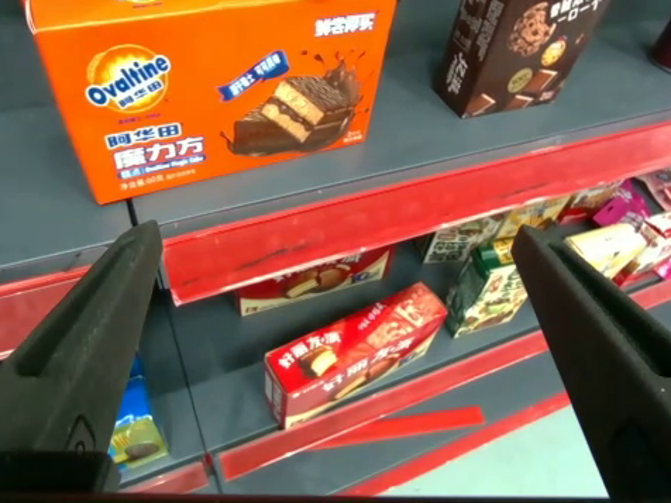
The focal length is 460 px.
> Range to the orange box located at <212, 90>?
22.9 centimetres
> Less than 40 centimetres from the camera: is that where point <97, 45> is?
yes
> Which lies at a shorter distance from the camera: point <199, 390> or point <302, 185>?
point <302, 185>
